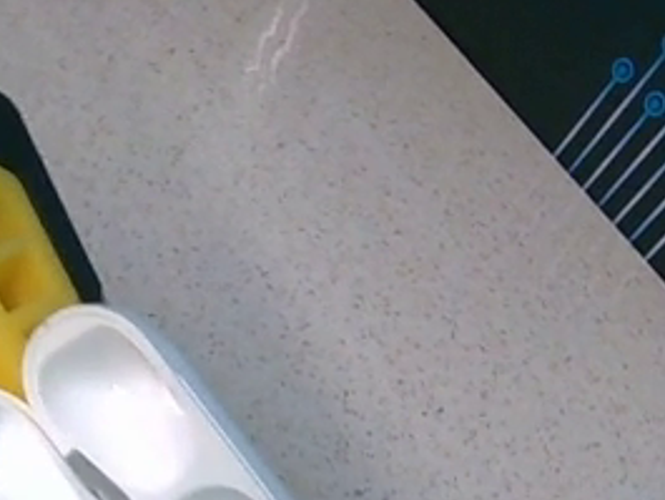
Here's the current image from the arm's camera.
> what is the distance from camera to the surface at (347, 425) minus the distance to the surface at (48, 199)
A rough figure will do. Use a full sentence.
The surface at (347, 425) sits deeper in the scene than the surface at (48, 199), by 35 cm.
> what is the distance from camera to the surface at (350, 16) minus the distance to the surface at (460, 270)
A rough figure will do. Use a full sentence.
The surface at (350, 16) sits deeper in the scene than the surface at (460, 270), by 17 cm.
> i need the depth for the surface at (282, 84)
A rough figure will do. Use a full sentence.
The surface at (282, 84) sits 70 cm from the camera.
